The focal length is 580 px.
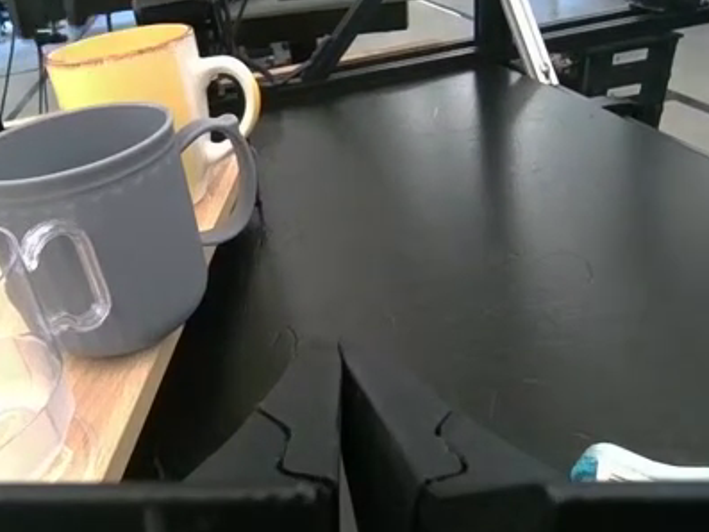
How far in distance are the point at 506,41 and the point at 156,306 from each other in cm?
62.3

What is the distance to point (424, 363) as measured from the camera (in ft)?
0.903

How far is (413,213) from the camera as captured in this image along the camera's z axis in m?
0.414

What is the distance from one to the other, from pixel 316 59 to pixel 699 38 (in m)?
3.772

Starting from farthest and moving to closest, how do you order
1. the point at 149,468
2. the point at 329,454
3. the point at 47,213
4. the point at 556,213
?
the point at 556,213 → the point at 149,468 → the point at 47,213 → the point at 329,454

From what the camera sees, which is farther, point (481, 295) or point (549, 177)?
point (549, 177)

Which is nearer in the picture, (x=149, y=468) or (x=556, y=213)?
(x=149, y=468)

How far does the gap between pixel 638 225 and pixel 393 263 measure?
149 mm

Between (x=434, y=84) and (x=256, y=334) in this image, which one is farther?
(x=434, y=84)

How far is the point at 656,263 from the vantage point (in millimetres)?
333

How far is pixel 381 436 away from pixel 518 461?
0.017 meters

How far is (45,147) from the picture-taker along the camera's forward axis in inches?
9.74

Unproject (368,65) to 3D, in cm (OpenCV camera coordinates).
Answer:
(1.6, -25.7, 74.5)

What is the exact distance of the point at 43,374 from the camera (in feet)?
0.567

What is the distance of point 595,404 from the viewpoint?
24.8 centimetres

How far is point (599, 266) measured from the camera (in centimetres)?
33.4

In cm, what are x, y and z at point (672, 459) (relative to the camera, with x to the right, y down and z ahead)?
(11.4, 7.0, 22.2)

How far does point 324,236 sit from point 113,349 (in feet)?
0.633

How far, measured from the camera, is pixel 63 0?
0.339 m

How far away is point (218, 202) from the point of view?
36.8cm

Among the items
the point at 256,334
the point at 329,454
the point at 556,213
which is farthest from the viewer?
the point at 556,213

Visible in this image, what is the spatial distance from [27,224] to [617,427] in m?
0.234

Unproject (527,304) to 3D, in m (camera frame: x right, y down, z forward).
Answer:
(0.088, 0.020, 0.309)
